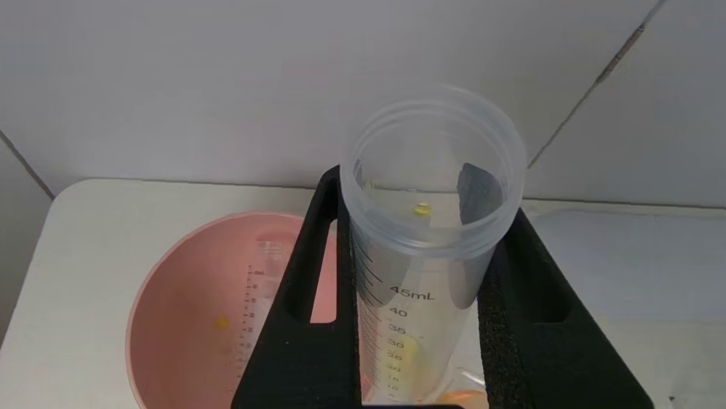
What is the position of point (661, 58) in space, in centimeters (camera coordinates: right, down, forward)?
(19.1, -9.3, 29.2)

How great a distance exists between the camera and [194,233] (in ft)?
0.976

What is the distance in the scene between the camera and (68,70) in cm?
27.8

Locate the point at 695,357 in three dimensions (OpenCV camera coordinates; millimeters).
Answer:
(277, 128, 386)

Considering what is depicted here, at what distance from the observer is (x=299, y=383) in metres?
0.069

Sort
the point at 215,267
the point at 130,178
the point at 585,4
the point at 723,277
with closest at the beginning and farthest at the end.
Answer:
the point at 585,4 → the point at 215,267 → the point at 130,178 → the point at 723,277

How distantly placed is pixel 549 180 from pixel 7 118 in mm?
421

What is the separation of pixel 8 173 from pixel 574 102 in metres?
0.434

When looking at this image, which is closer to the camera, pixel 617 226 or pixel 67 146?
pixel 67 146

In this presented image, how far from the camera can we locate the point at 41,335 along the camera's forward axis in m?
0.328

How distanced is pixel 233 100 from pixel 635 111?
0.286 metres

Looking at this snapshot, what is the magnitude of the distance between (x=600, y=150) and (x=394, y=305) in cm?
33.8

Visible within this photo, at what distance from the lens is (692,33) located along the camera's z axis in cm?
27.4

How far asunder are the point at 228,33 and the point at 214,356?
0.699 ft

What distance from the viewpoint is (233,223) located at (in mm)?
310

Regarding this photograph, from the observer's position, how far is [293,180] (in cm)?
40.1

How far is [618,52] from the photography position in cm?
28.6

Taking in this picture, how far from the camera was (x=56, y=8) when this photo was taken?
24.0 centimetres

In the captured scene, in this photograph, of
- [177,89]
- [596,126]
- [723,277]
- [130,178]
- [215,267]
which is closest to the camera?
[177,89]

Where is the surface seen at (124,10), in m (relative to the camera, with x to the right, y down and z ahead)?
(-0.125, -0.101, 0.243)

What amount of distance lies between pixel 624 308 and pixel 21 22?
1.541ft

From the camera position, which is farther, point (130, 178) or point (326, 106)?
point (130, 178)

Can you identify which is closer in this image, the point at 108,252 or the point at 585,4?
the point at 585,4
